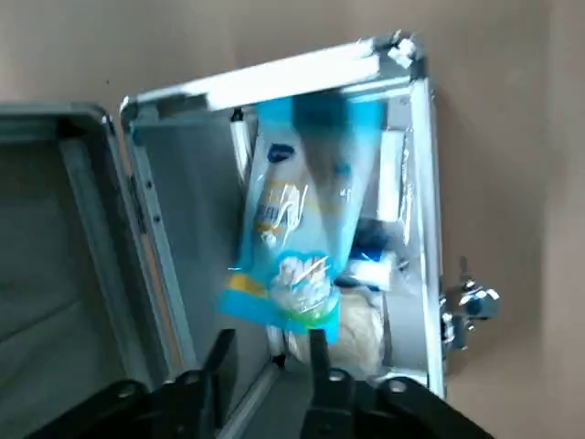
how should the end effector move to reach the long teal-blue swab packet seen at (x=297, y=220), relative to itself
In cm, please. 1.1 right, 4.1 up and 12.0 forward
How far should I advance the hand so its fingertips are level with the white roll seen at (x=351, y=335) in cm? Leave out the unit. 12.8
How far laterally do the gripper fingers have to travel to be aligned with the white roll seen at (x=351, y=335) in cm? 5.5 right
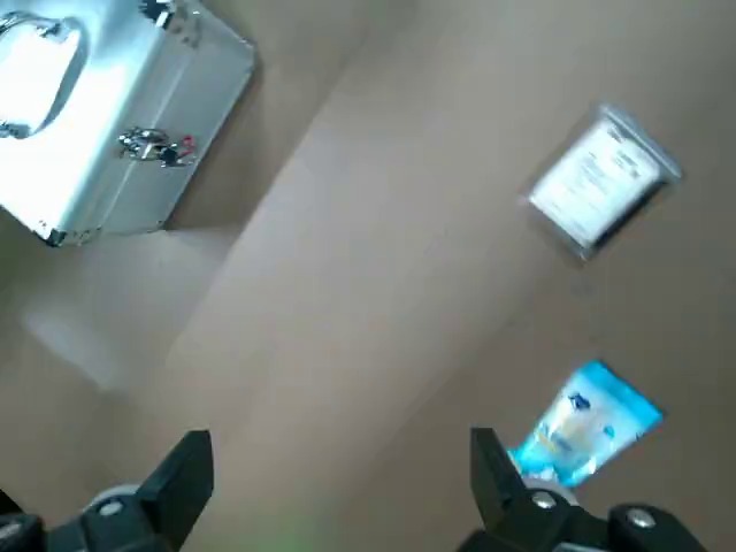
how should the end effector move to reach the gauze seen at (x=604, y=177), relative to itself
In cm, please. 22.3 right, 11.7 up and 26.6 forward
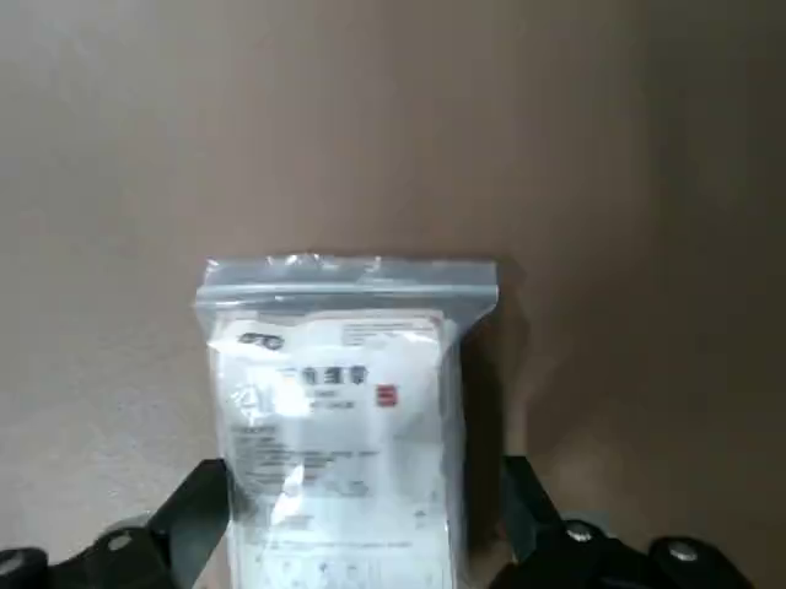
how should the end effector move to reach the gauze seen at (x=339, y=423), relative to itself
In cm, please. 0.6 left, 2.3 up and 2.4 back
